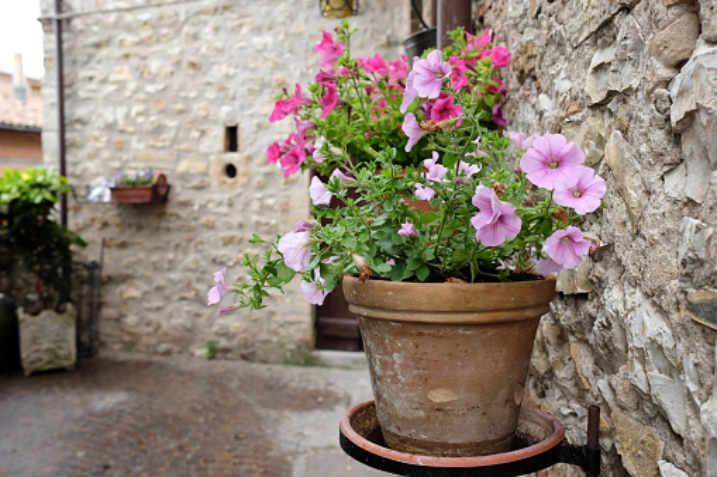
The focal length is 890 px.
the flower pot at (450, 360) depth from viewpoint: 36.6 inches
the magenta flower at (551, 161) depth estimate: 35.0 inches
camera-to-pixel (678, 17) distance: 33.8 inches
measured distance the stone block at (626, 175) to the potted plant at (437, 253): 8.7 inches
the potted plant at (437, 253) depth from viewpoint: 38.5 inches
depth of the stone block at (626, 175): 38.1 inches
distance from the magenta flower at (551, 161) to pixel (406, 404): 11.8 inches
